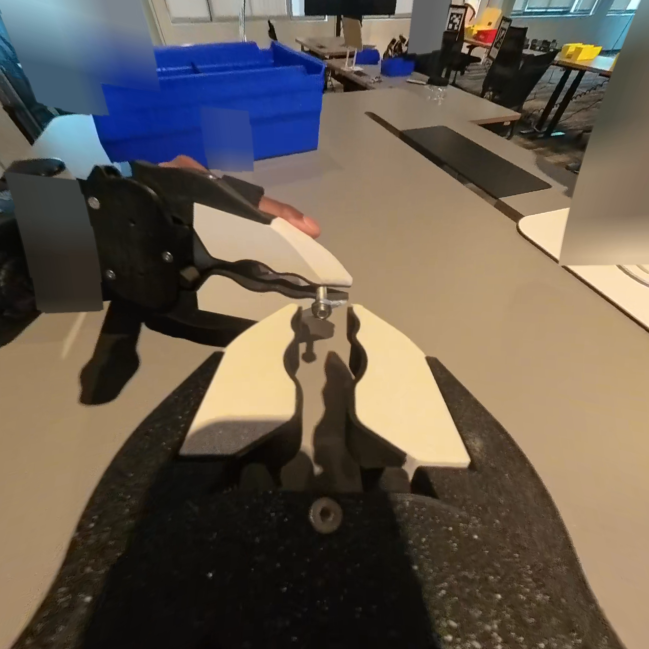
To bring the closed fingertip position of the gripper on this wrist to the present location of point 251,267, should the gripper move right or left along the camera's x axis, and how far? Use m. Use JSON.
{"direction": "left", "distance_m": 0.047}

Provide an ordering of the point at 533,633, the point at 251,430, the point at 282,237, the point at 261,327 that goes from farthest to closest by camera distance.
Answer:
the point at 282,237 → the point at 261,327 → the point at 251,430 → the point at 533,633

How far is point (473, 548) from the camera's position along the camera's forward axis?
1.76 inches

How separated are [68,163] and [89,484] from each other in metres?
0.47

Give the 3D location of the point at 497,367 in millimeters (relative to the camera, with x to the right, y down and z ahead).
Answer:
(126, 32, 198)

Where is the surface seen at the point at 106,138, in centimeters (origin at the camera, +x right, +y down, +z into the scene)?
(-25.1, -21.5, 31.4)

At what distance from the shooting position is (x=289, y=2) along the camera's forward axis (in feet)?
15.12

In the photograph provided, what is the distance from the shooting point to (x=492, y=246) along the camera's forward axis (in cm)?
28.7

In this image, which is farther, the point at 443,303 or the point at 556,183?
the point at 556,183

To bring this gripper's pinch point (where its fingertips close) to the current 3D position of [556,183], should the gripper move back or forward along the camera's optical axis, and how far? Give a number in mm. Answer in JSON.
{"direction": "forward", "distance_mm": 232}

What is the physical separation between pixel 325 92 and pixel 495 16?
3.01 meters

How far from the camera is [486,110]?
2.13 meters

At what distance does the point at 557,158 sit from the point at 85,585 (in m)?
4.78

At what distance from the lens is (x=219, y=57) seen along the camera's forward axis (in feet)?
1.48

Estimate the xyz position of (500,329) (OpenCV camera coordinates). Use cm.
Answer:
(14.2, 0.4, 22.0)

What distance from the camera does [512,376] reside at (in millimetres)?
194

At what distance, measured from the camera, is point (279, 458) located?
73mm

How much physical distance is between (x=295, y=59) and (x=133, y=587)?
57.9 centimetres

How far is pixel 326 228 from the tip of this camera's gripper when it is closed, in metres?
0.19

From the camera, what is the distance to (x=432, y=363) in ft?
0.29

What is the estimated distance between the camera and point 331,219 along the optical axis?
0.32 m

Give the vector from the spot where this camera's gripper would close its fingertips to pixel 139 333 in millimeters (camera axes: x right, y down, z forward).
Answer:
(-144, 18, 69)

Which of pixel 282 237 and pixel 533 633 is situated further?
pixel 282 237

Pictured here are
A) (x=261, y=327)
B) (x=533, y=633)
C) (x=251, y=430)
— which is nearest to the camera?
(x=533, y=633)

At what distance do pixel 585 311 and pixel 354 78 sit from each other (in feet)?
11.00

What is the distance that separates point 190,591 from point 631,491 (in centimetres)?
22.6
